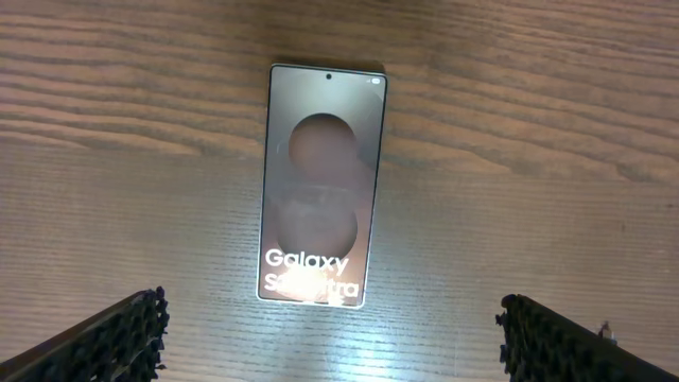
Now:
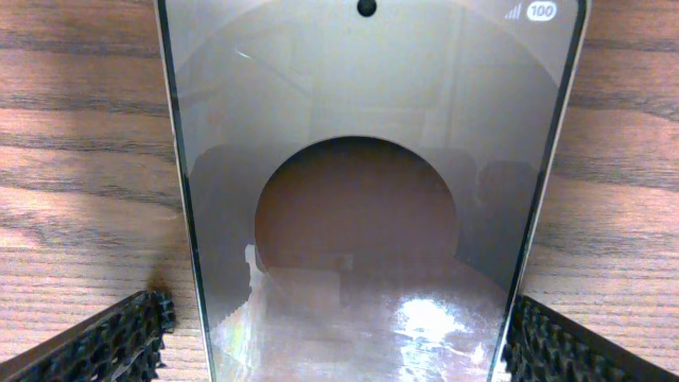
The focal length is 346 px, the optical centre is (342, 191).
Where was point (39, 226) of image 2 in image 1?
[203, 145]
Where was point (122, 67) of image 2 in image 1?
[249, 90]
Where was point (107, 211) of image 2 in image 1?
[231, 141]
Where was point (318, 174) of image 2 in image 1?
[311, 128]
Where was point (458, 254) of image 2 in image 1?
[359, 161]
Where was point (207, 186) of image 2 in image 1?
[272, 131]
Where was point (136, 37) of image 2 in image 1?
[256, 81]
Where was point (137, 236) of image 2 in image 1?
[240, 151]
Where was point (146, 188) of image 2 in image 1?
[248, 132]
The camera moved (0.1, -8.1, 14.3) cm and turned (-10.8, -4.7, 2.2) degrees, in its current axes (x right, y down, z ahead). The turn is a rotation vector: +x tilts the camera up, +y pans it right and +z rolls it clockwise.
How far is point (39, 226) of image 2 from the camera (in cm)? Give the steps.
In image 1: (203, 145)
Lens distortion: small
With the camera's turn undone = (203, 145) rotated by (10.8, 4.7, -2.2) degrees = (227, 84)
Parallax in x = 227 - 39 = 188 px
Pixels from centre = 227 - 342 = -115 px
Depth = (focal length × move right - pixels from centre × move ahead) / parallax = (346 × 0.1 - (-115) × 14.3) / 188 = (34.6 - (-1644.5)) / 188 = 1679.1 / 188 = 8.9 cm
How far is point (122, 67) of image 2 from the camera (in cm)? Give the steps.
In image 1: (249, 90)
Lens distortion: small
With the camera's turn undone = (249, 90) rotated by (10.8, 4.7, -2.2) degrees = (268, 20)
Parallax in x = 268 - 122 = 146 px
Pixels from centre = 268 - 342 = -74 px
Depth = (focal length × move right - pixels from centre × move ahead) / parallax = (346 × 0.1 - (-74) × 14.3) / 146 = (34.6 - (-1058.2)) / 146 = 1092.8 / 146 = 7.5 cm
